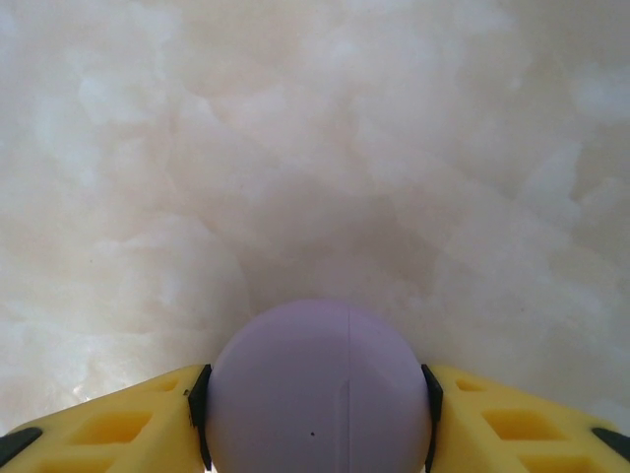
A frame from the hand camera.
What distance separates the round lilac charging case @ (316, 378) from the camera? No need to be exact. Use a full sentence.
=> The camera sees the round lilac charging case @ (316, 378) at a depth of 8 cm.
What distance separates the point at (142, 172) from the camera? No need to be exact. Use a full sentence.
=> The camera sees the point at (142, 172) at a depth of 10 cm.
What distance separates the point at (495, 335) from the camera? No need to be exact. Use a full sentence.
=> The camera sees the point at (495, 335) at a depth of 9 cm.
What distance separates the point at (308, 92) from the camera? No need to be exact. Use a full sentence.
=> The camera sees the point at (308, 92) at a depth of 10 cm.
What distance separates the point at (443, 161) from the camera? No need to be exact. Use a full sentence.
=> The camera sees the point at (443, 161) at a depth of 10 cm.
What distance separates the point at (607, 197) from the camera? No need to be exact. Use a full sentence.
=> The camera sees the point at (607, 197) at a depth of 9 cm.
